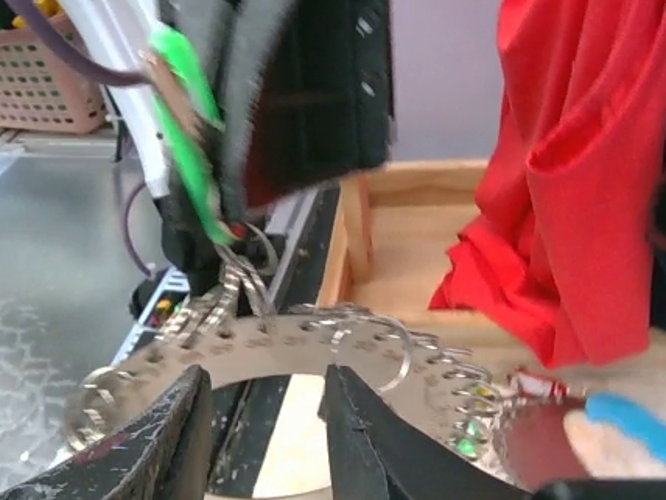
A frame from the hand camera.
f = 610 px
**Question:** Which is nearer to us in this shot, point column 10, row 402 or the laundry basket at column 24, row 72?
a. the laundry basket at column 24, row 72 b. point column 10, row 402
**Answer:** b

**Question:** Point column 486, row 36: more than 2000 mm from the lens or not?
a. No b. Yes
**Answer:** a

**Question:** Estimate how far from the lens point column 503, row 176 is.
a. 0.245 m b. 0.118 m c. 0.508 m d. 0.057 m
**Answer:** c

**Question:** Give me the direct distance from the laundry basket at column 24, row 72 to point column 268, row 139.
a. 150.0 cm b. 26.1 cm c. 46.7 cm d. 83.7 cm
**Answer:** d

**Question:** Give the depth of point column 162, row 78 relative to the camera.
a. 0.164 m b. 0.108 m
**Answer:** b

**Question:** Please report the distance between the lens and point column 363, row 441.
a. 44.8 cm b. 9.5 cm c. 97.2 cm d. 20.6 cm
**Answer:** b

